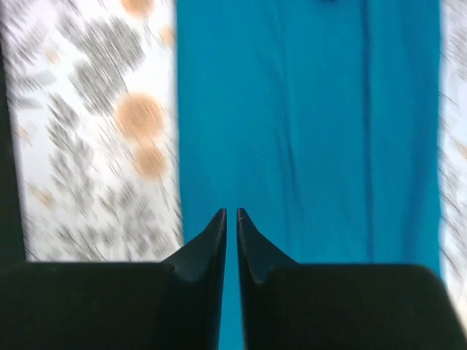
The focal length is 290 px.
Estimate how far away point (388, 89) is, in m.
0.266
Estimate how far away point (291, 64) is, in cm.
25.9
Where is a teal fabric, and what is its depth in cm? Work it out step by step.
Location: (309, 96)
Edge pixels: (180, 174), (436, 174)
Apparent size = 436 - 180 = 256 px
Actual size ≈ 24.3 cm
Depth = focal length · actual size / apparent size = 290 · 24.3 / 256 = 27.5 cm
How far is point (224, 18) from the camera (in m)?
0.252
